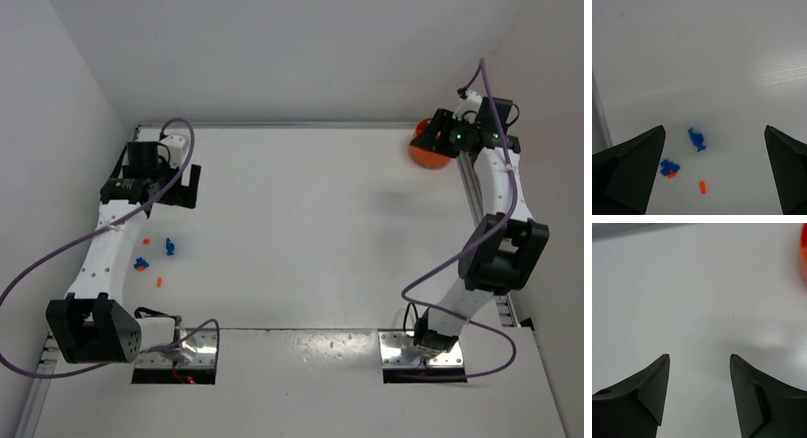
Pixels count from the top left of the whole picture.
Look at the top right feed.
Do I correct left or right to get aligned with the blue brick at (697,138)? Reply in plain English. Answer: Easy: left.
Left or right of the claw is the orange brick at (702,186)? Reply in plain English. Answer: I'm going with left.
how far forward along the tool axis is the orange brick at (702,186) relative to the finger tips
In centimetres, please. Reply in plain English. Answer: Around 2.8 cm to go.
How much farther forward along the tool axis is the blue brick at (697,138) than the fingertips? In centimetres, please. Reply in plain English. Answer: Still 9.5 cm.
